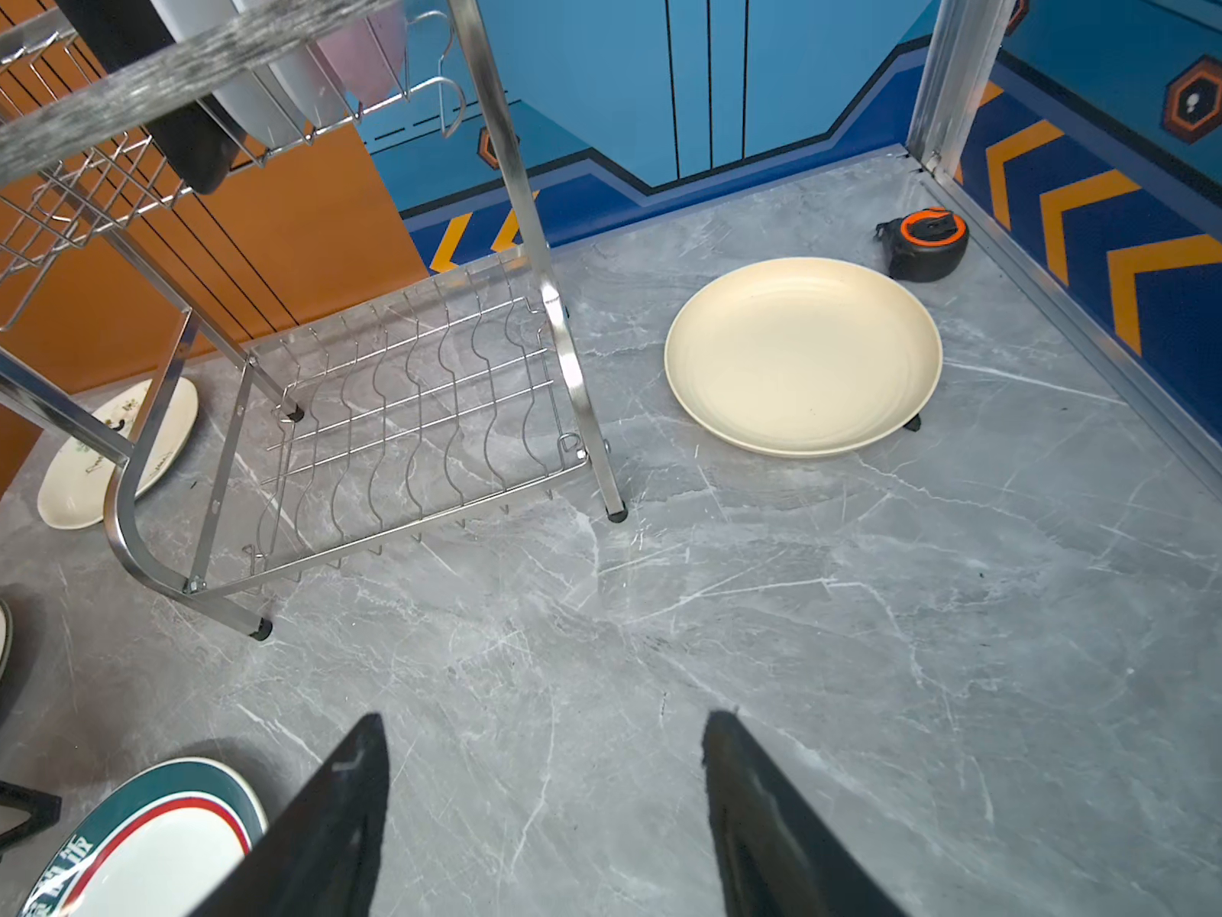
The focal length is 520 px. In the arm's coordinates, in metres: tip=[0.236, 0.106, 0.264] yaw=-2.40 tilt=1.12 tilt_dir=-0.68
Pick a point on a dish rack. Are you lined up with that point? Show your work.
Dish rack: pixel (428, 412)
Spot straight below the gripper: (673, 811)
Gap right in the picture ≈ -0.196 m
Gap up in the picture ≈ 0.316 m
Picture right, in the arm's axes = (cos(yaw), sin(yaw)) = (cos(-2.40), sin(-2.40)) = (-0.737, -0.675)
Picture up, in the arm's axes = (-sin(yaw), cos(yaw)) = (0.675, -0.737)
Move = gap right * picture right + gap up * picture up = -0.196 * (-0.737, -0.675) + 0.316 * (0.675, -0.737) = (0.358, -0.101) m
Goal = tip + move = (0.236, 0.106) + (0.358, -0.101) = (0.594, 0.005) m
Distance to move = sqrt(0.358^2 + (-0.101)^2) = 0.372 m
Lined up (within 0.02 m)? 0.372 >= 0.02, so no
